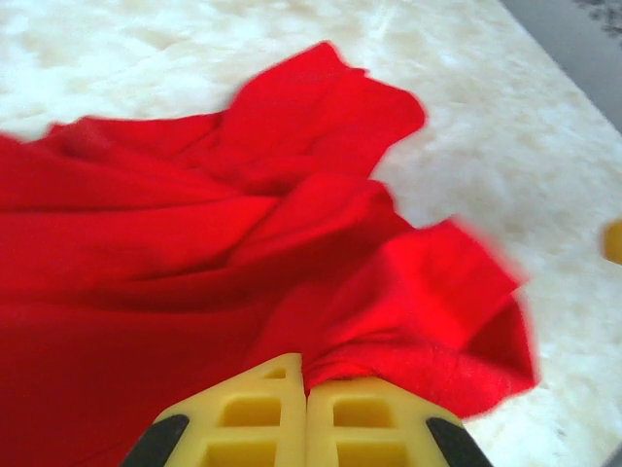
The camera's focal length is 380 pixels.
**how far is the spot at column 69, row 120 from the spot at column 517, row 118 in real life
(Unit: inches)**
Around 17.4 inches.

**Looking at this photo, what's the depth of the spot at column 69, row 120? (Unit: inches)**
Approximately 10.6 inches.

**Depth estimate for the spot at column 416, row 96, please. (Unit: inches)**
15.5 inches.

**Which sits further from the lens, the spot at column 428, row 165 or the spot at column 517, row 118?**
I think the spot at column 517, row 118.

**Which is further off, the spot at column 448, row 133 or the spot at column 93, row 215?**
That's the spot at column 448, row 133.

**Tell me the distance from the viewpoint to the spot at column 579, row 361. (Unit: inches)**
About 11.8 inches from the camera.

**What's the distance between the spot at column 448, row 133 and the spot at column 579, row 361? (Unit: inches)**
~9.1 inches

**Estimate the distance that separates the spot at column 93, row 215 and the spot at column 428, row 165. (Unit: inches)**
Just about 10.9 inches.

